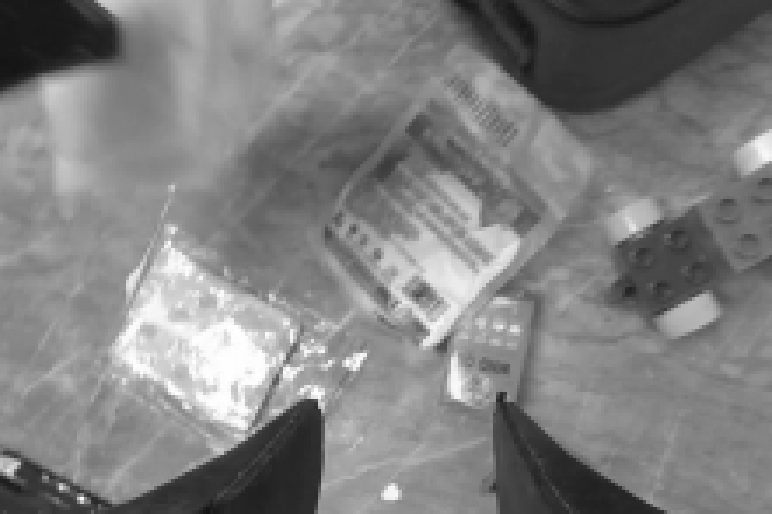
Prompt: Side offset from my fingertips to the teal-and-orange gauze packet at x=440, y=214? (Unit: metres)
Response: Right: 0.010m.

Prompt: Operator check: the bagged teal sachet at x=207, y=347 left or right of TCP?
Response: Left.

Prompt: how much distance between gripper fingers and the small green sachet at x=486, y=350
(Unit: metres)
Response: 0.138m.

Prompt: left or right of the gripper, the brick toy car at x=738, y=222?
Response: Right.

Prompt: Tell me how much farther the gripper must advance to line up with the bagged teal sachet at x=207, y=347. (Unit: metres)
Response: 0.118m.

